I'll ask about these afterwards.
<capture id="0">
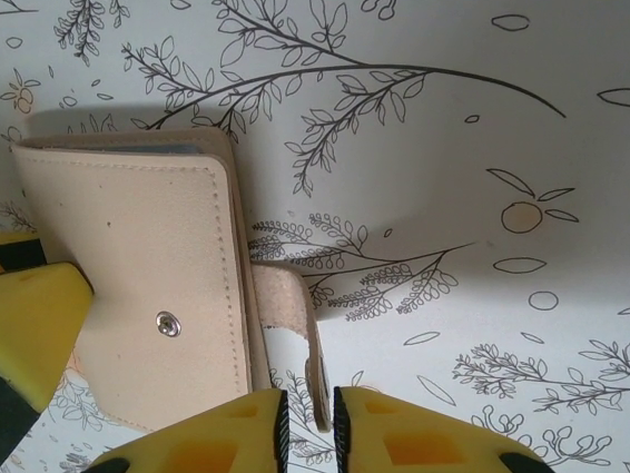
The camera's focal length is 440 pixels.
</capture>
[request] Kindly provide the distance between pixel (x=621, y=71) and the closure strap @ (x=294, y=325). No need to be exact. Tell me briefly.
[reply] Looks like 101 mm.
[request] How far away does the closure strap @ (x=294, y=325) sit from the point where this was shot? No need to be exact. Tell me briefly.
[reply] Depth: 134 mm.
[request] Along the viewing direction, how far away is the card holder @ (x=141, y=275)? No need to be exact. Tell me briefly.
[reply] About 126 mm.
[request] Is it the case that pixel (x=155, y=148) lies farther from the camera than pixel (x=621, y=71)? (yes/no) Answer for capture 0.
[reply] yes
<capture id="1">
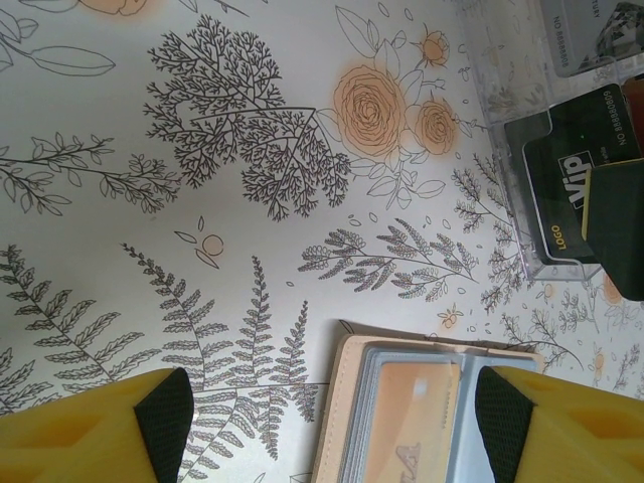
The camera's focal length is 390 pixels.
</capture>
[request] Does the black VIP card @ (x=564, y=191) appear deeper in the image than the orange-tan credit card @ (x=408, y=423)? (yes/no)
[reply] yes
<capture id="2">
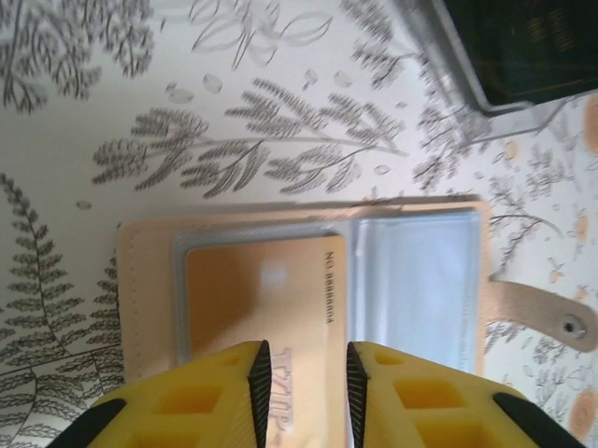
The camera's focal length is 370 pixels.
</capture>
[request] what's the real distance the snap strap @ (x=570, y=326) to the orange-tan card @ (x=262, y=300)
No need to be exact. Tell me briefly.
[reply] I'd say 139 mm.
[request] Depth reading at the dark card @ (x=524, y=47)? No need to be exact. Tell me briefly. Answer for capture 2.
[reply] 136 mm or so.
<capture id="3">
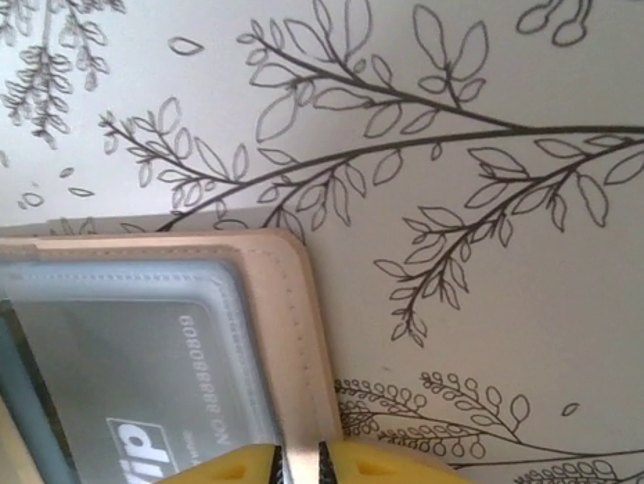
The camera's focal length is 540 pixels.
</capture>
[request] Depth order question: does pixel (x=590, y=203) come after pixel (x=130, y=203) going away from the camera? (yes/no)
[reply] no
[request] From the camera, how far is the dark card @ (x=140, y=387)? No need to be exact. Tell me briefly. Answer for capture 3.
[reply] Its depth is about 104 mm.
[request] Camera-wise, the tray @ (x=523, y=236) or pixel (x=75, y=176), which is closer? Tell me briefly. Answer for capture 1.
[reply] Pixel (x=75, y=176), by the look of it.
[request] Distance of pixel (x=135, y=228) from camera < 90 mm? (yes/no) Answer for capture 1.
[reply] no
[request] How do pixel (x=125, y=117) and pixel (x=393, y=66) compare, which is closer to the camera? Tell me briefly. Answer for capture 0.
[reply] The closer one is pixel (x=393, y=66).
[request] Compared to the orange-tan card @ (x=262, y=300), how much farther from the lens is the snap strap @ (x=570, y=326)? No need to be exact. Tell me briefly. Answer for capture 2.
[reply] Approximately 47 mm.
